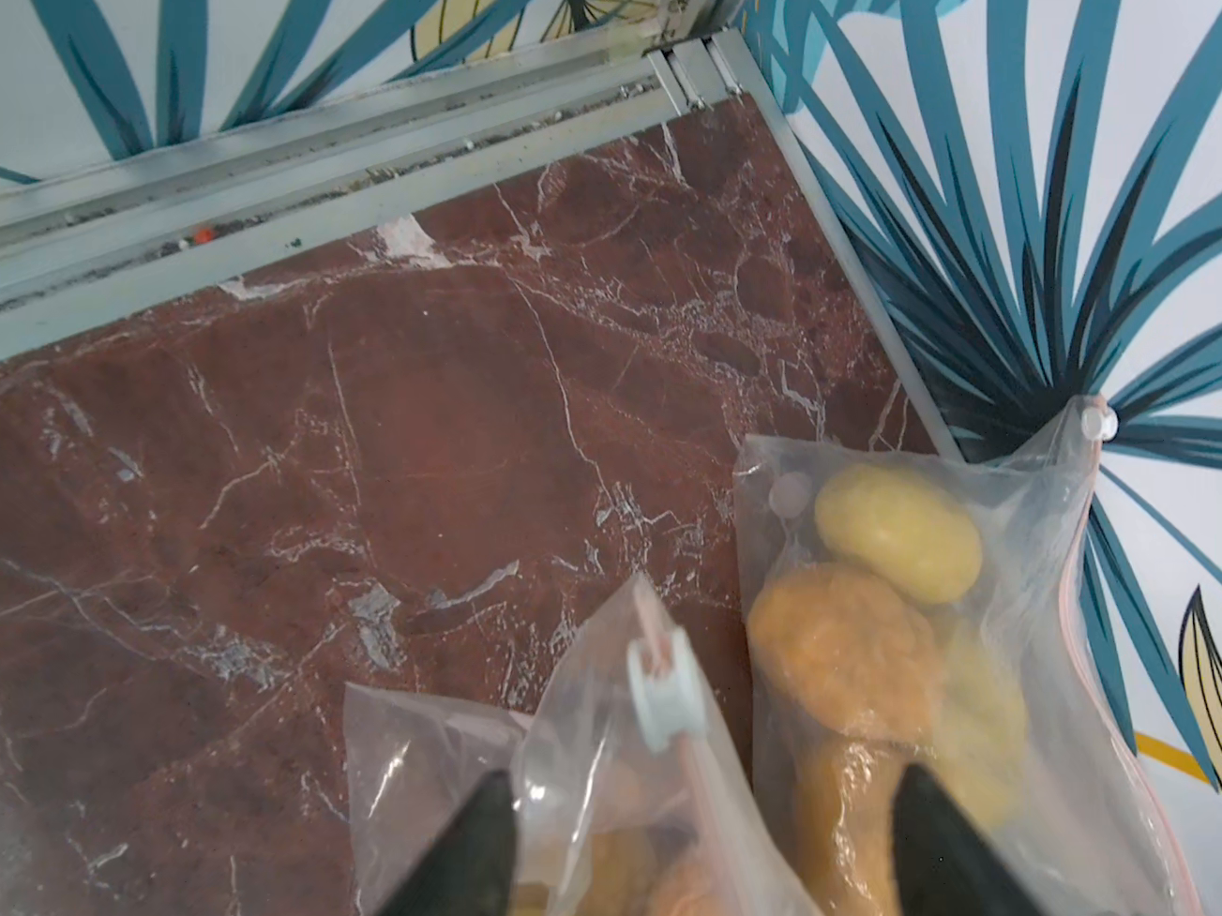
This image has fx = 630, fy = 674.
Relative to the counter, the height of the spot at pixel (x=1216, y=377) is 13cm.
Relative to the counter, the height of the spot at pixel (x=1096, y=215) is 12cm.
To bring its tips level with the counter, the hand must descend 19cm.
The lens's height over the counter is 29cm.
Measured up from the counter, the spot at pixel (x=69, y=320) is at 0cm.
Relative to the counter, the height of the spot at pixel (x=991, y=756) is 5cm.
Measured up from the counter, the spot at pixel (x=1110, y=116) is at 14cm.
